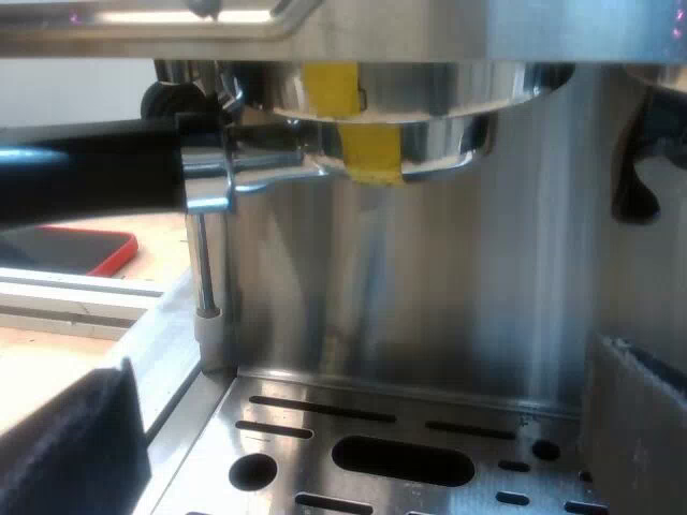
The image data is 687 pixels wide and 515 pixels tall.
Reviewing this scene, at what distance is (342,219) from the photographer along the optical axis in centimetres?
26.0

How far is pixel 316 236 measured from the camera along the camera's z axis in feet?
0.874

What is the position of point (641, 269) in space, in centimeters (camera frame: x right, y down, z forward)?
(10.5, 0.0, 24.0)

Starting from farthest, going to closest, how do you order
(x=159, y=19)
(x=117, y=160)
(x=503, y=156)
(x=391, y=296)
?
(x=391, y=296) > (x=503, y=156) > (x=117, y=160) > (x=159, y=19)

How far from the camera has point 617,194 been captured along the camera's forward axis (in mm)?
169

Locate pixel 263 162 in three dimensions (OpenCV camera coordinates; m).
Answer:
(-0.025, -0.029, 0.180)

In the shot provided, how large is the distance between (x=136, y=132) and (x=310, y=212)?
10.1 centimetres

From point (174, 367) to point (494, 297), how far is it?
16.0 cm

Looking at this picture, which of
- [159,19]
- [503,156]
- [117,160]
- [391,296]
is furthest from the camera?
[391,296]

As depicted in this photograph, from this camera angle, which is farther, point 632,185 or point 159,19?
point 632,185

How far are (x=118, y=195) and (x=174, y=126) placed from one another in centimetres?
2.3

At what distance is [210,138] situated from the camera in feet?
0.570

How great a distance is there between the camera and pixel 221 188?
6.94 inches

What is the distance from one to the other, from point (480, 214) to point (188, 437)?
0.495ft

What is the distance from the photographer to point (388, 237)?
10.17 inches

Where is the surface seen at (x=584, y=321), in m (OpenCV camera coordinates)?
(0.089, 0.020, 0.255)

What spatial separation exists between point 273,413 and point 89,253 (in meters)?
0.284

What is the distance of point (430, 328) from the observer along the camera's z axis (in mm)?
273

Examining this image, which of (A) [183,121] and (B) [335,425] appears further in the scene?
(B) [335,425]

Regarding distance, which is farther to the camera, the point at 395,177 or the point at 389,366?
the point at 389,366

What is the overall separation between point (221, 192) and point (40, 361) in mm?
300

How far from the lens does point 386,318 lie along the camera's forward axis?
0.908 ft

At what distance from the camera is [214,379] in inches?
12.16
